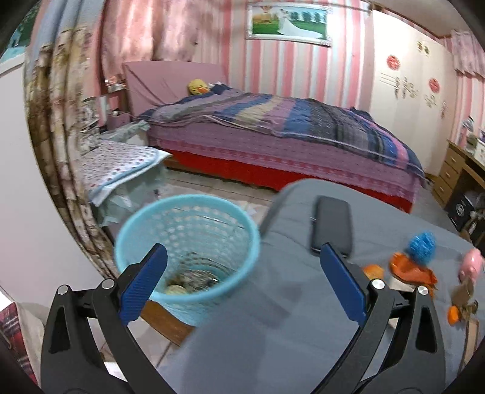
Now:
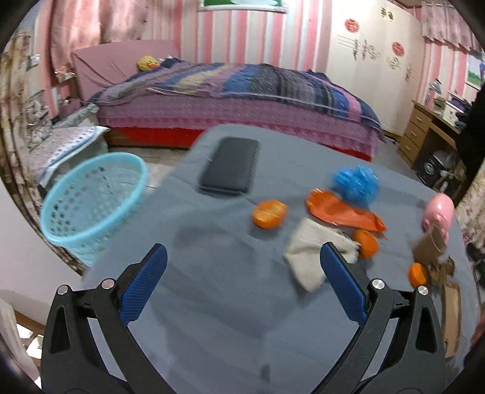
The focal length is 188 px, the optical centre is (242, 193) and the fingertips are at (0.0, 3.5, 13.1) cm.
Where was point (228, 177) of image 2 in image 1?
[336, 241]
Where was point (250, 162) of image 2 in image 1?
[349, 226]
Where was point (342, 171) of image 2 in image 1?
[415, 237]
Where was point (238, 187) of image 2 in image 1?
[346, 251]
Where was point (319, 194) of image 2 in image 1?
[398, 256]
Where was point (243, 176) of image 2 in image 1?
[347, 241]
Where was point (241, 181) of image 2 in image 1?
[346, 245]
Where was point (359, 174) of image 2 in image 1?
[424, 239]
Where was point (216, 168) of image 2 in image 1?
[323, 231]
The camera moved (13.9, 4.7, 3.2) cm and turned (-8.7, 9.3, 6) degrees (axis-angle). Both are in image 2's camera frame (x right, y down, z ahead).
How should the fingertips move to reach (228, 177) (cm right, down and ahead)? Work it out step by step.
Same point in image 1: (336, 241)
Lens distortion: too large to triangulate
Depth ≈ 28.7 cm
Right of the camera = (x − centre x) × depth ÷ focal length = (228 − 242) × 28.7 ÷ 188 = -2.1 cm
Down from the camera = (y − centre y) × depth ÷ focal length = (177 − 193) × 28.7 ÷ 188 = -2.4 cm
Offset = (right, down, depth) − fingertips = (-2.1, -2.4, 28.7) − (0.0, 3.5, 13.1) = (-2.1, -5.9, 15.6) cm
Between the fingers? no
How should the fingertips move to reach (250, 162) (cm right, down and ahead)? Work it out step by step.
Same point in image 1: (349, 226)
Lens distortion: too large to triangulate
Depth ≈ 31.6 cm
Right of the camera = (x − centre x) × depth ÷ focal length = (250 − 242) × 31.6 ÷ 188 = 1.3 cm
Down from the camera = (y − centre y) × depth ÷ focal length = (162 − 193) × 31.6 ÷ 188 = -5.2 cm
Offset = (right, down, depth) − fingertips = (1.3, -5.2, 31.6) − (0.0, 3.5, 13.1) = (1.3, -8.7, 18.5) cm
Between the fingers? no
